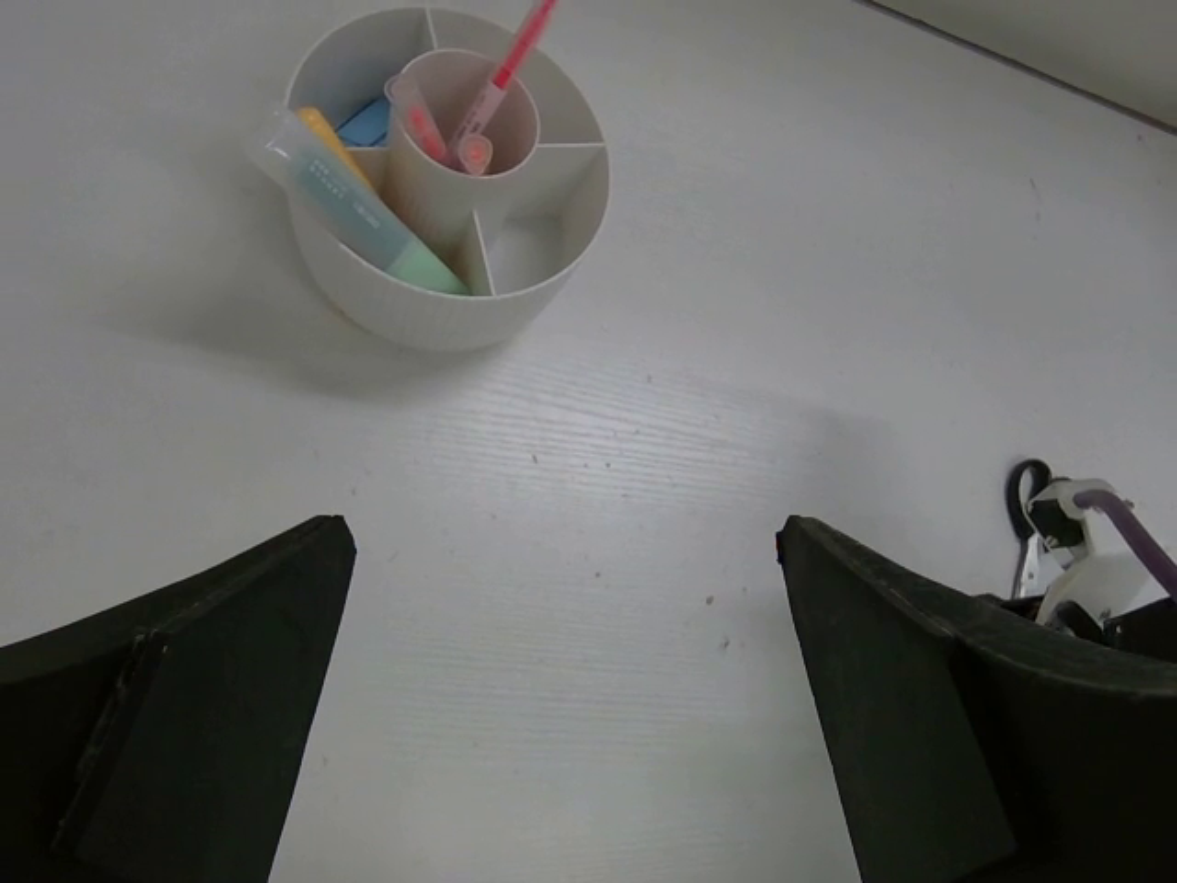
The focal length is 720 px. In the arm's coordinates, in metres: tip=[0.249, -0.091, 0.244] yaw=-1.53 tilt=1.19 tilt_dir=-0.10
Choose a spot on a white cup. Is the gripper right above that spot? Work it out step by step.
White cup: at (444, 317)
Spot straight below the gripper: (424, 603)
Gap right in the image ~ -0.008 m (as if seen from straight overhead; perspective puts the point's pixel right of the landing spot)
Gap up in the image ~ 0.124 m
Image right, in the arm's axes = (cos(yaw), sin(yaw)) = (cos(-1.53), sin(-1.53)) = (0.041, -0.999)
Image up, in the arm's axes = (-sin(yaw), cos(yaw)) = (0.999, 0.041)
Move = gap right * image right + gap up * image up = -0.008 * (0.041, -0.999) + 0.124 * (0.999, 0.041) = (0.124, 0.013) m
New position = tip + move = (0.249, -0.091) + (0.124, 0.013) = (0.373, -0.078) m
Length of the move = sqrt(0.124**2 + 0.013**2) = 0.125 m
Lined up (within 0.02 m)? 0.125 >= 0.02, so no
